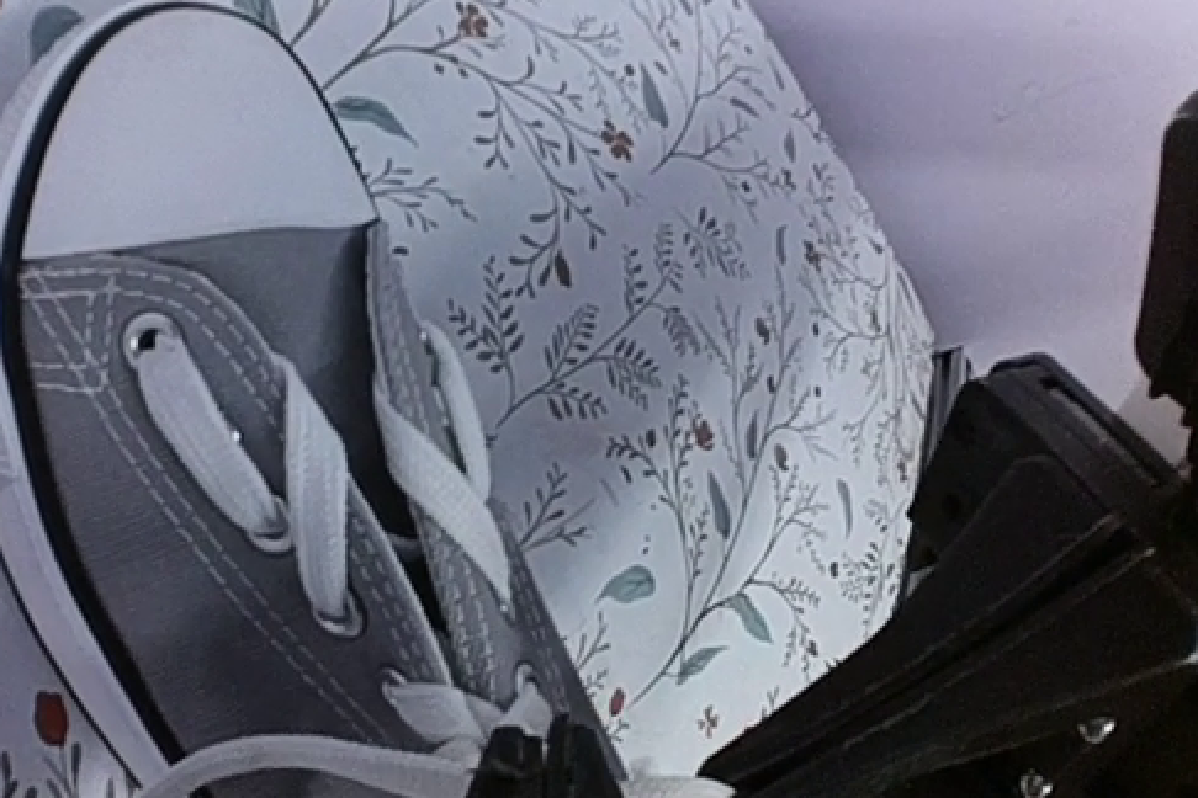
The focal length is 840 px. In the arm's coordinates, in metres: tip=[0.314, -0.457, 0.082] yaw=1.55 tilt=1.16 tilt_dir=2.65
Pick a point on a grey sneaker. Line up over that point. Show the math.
Grey sneaker: at (223, 442)
Spot straight below the gripper: (418, 756)
Gap right in the picture ~ -0.032 m
Gap up in the picture ~ 0.042 m
Picture right, in the arm's axes = (cos(yaw), sin(yaw)) = (cos(1.55), sin(1.55)) = (0.021, 1.000)
Picture up, in the arm's axes = (-sin(yaw), cos(yaw)) = (-1.000, 0.021)
Move = gap right * picture right + gap up * picture up = -0.032 * (0.021, 1.000) + 0.042 * (-1.000, 0.021) = (-0.043, -0.031) m
Target = tip + move = (0.314, -0.457) + (-0.043, -0.031) = (0.271, -0.488) m
Length of the move = sqrt((-0.043)**2 + (-0.031)**2) = 0.053 m
Lined up before the move (within 0.02 m)? 0.053 >= 0.02, so no
